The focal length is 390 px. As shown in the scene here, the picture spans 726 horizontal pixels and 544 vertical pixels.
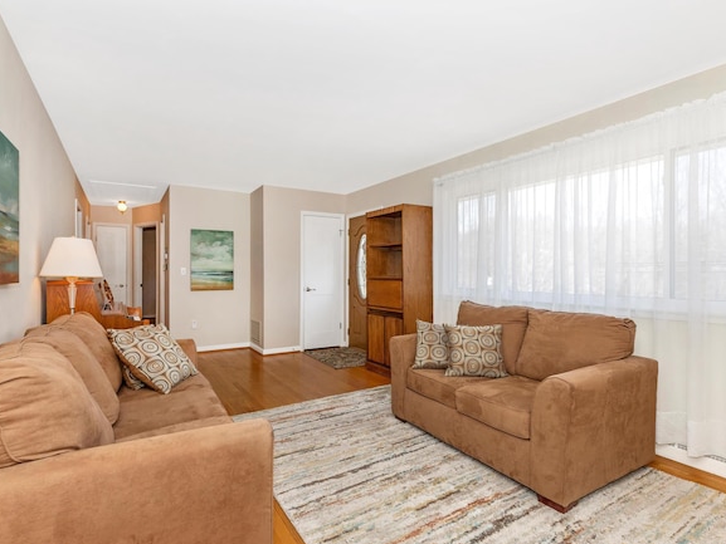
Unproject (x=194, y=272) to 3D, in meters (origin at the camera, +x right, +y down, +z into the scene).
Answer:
(-2.40, 0.01, 5.70)

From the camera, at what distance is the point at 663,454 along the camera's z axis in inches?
97.7

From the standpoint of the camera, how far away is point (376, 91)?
8.90ft

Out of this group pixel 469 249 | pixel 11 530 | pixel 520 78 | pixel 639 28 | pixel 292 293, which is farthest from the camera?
pixel 292 293

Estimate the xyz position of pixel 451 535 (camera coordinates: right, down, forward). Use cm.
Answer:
(40, 119, 174)

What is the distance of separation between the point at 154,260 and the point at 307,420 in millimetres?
6324

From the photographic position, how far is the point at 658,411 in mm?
2464

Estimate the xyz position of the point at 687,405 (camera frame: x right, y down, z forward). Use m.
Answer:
(1.97, 0.81, 2.33)

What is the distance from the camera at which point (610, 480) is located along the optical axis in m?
2.08

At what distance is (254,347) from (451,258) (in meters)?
3.37

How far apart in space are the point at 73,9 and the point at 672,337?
12.3 feet

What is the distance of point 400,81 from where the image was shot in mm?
2572

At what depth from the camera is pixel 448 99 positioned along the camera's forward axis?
2845 millimetres

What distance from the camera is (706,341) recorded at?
7.46 feet

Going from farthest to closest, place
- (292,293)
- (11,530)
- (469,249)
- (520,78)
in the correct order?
(292,293)
(469,249)
(520,78)
(11,530)

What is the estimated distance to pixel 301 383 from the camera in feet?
13.5

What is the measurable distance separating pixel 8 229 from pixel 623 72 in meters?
3.54

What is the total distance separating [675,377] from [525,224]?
153cm

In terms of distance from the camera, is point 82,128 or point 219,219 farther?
point 219,219

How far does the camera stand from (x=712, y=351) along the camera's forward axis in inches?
88.8

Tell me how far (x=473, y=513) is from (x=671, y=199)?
2231 millimetres

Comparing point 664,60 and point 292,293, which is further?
point 292,293
